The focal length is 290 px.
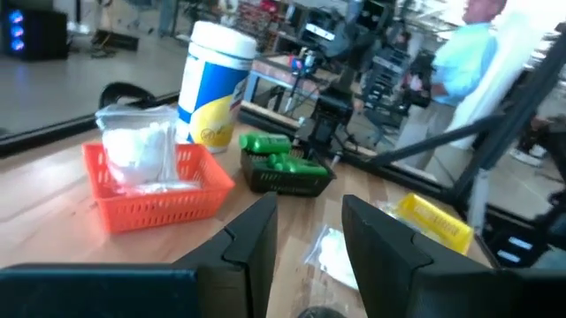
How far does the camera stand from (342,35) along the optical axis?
0.465 m

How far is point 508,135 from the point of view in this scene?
0.608 m

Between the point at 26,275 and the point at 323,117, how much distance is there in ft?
2.223

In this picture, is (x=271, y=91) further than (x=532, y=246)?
Yes

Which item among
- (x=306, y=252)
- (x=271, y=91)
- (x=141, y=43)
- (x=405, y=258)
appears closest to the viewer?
(x=405, y=258)

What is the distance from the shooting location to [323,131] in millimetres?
702

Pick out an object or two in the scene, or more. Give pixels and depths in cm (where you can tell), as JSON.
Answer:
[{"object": "dark bin", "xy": [286, 180], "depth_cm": 46.2}, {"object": "person", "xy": [469, 61]}]

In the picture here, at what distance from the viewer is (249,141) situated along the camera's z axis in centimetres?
47.0

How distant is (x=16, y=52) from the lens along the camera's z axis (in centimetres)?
274.8

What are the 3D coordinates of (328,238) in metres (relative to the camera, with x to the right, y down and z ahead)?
(0.060, 0.107, 0.394)

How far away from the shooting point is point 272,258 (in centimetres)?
9.3

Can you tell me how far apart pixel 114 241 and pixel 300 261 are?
21.3 centimetres

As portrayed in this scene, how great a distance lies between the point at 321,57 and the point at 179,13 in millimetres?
5275

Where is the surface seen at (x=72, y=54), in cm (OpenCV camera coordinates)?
(-254.9, -128.8, 340.4)

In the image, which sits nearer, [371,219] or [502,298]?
[502,298]

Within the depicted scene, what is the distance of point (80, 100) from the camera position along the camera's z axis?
243.8 centimetres

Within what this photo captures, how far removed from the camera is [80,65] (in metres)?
3.155

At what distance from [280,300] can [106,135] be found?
27.3 cm
